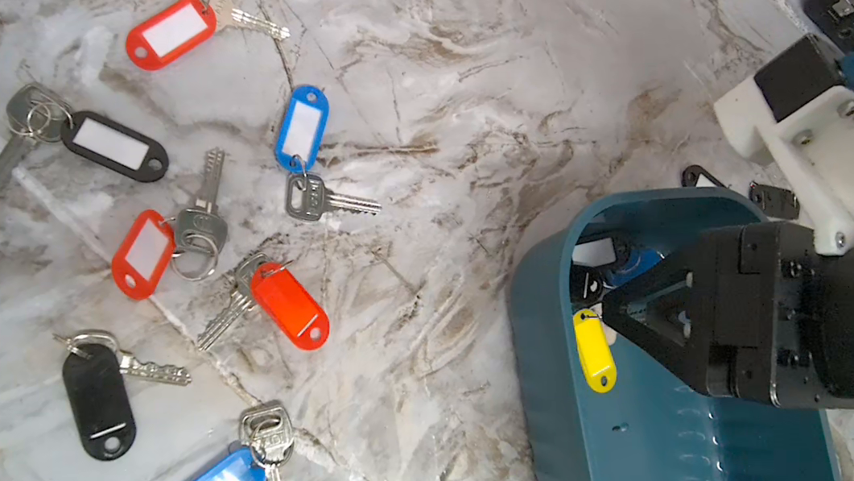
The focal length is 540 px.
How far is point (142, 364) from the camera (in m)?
0.249
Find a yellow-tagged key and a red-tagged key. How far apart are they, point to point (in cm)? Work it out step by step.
Yellow-tagged key: pixel (593, 329), depth ≈ 32.9 cm
Red-tagged key: pixel (282, 295), depth ≈ 27.1 cm
Offset across the image ≈ 18.0 cm
Depth offset = 32.9 - 27.1 = 5.8 cm
Distance = sqrt(offset across the image^2 + depth offset^2) = sqrt(18.0^2 + 5.8^2) = 18.9 cm
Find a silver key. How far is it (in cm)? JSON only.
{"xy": [35, 110], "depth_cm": 25.0}
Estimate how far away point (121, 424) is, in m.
0.240
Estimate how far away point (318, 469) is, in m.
0.268
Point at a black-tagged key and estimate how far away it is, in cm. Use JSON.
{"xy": [105, 141], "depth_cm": 25.6}
